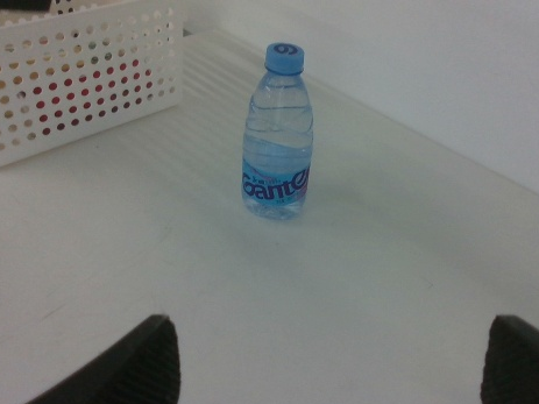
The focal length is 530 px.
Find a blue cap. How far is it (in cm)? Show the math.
Position in the image: (285, 54)
Edge pixels: (266, 59), (303, 59)
Apparent size = 303 - 266 = 37 px
Physical size ≈ 3.0 cm
Depth = focal length · physical size / apparent size = 530 · 3.0 / 37 = 43.0 cm
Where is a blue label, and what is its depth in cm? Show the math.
Position in the image: (277, 190)
Edge pixels: (242, 181), (306, 188)
Apparent size = √((306 - 242)² + (188 - 181)²) = 64 px
Physical size ≈ 6.0 cm
Depth = focal length · physical size / apparent size = 530 · 6.0 / 64 = 49.7 cm
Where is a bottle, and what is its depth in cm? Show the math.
Position in the image: (277, 137)
Edge pixels: (245, 129), (312, 132)
Apparent size = √((312 - 245)² + (132 - 129)²) = 67 px
Physical size ≈ 5.9 cm
Depth = focal length · physical size / apparent size = 530 · 5.9 / 67 = 46.7 cm
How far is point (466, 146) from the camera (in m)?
0.638
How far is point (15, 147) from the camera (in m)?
0.536
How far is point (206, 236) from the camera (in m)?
0.495
